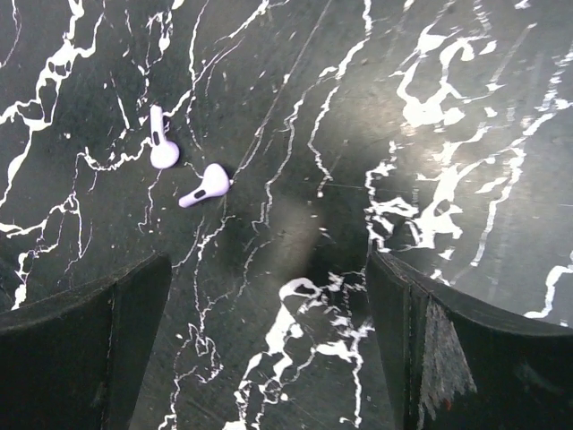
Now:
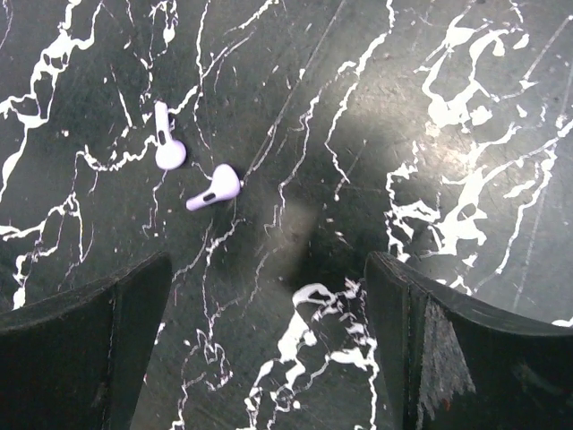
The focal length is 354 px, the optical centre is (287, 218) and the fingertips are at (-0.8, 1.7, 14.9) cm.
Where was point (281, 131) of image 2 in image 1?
[268, 132]
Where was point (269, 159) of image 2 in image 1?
[256, 159]
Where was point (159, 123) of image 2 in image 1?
[154, 124]
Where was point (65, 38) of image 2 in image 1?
[69, 47]
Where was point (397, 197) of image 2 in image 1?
[377, 194]
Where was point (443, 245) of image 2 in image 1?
[421, 240]
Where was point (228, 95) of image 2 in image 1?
[219, 99]
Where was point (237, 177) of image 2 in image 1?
[226, 175]
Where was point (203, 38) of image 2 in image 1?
[196, 46]
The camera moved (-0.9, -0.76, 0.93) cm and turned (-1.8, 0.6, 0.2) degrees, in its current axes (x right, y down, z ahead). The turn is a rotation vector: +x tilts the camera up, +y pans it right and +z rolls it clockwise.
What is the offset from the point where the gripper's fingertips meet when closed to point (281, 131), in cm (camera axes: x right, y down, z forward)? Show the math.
Same point in image 1: (268, 132)
Lens distortion: small
Without the rotation = (268, 132) rotated by (1.8, -0.6, -0.2) degrees = (264, 120)
Parallax in x = 264 − 281 = -17 px
Pixels from centre = 264 − 287 = -23 px
Depth = (focal length × move right − pixels from centre × move ahead) / parallax = (354 × (-0.9) − (-23) × 0.93) / (-17) = (-318.6 − (-21.39)) / (-17) = -297.21 / (-17) = 17.5 cm
Right of the camera = (x − centre x) × depth / focal length = (281 − 287) × 17.5 / 354 = -0.3 cm
Down from the camera = (y − centre y) × depth / focal length = (131 − 218) × 17.5 / 354 = -4.3 cm
From the fingertips = (right, down, depth) − fingertips = (-0.3, -4.3, 17.5) − (-0.8, 1.7, 14.9) = (0.5, -6.0, 2.6) cm
Between the fingers? no
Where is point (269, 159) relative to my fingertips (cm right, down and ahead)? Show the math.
Same point in image 1: (256, 159)
Lens distortion: small
Without the rotation = (256, 159) rotated by (1.8, -0.6, -0.2) degrees = (252, 148)
Parallax in x = 252 − 269 = -17 px
Pixels from centre = 252 − 287 = -35 px
Depth = (focal length × move right − pixels from centre × move ahead) / parallax = (354 × (-0.9) − (-35) × 0.93) / (-17) = (-318.6 − (-32.55)) / (-17) = -286.05 / (-17) = 16.8 cm
Right of the camera = (x − centre x) × depth / focal length = (269 − 287) × 16.8 / 354 = -0.9 cm
Down from the camera = (y − centre y) × depth / focal length = (159 − 218) × 16.8 / 354 = -2.8 cm
From the fingertips = (right, down, depth) − fingertips = (-0.9, -2.8, 16.8) − (-0.8, 1.7, 14.9) = (-0.1, -4.5, 1.9) cm
Between the fingers? no
